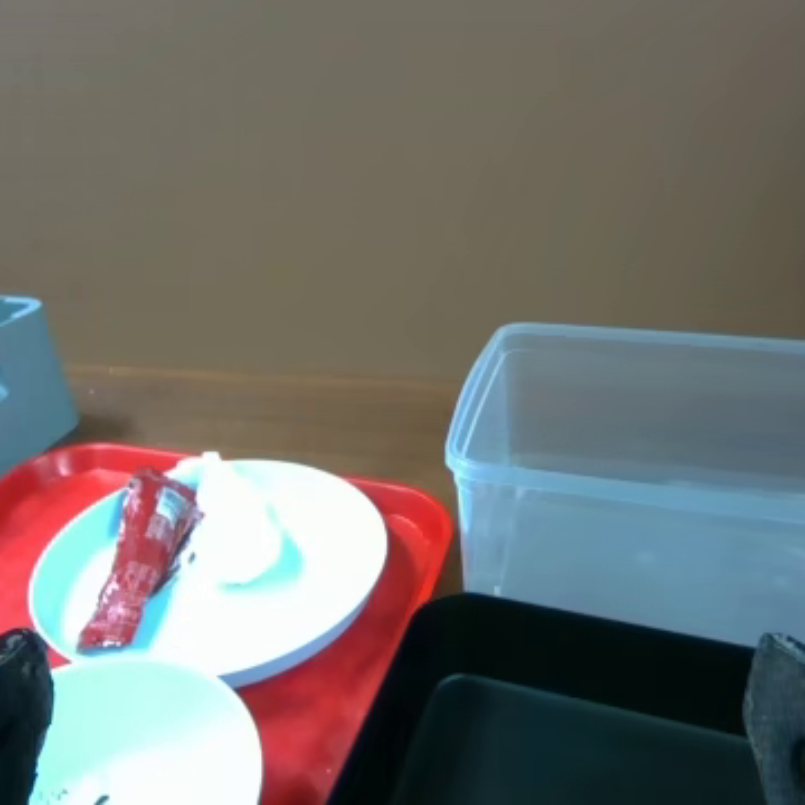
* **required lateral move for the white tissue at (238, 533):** left
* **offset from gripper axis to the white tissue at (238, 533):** left by 3.7 in; down by 6.7 in
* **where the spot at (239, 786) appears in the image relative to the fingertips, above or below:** below
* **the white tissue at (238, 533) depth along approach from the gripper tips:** 10.8 in
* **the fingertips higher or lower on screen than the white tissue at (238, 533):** lower
